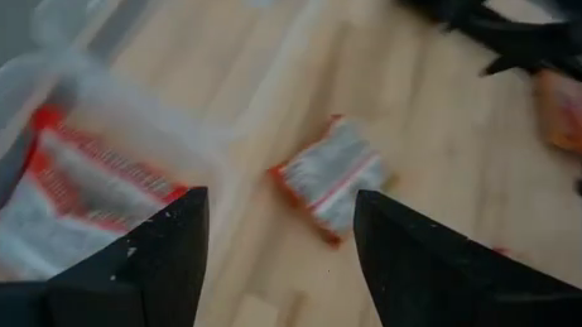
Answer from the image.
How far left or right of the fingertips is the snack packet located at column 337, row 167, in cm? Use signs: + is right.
8.7
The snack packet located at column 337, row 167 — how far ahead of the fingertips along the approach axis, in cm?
33.3
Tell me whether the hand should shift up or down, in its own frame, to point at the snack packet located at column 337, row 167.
down
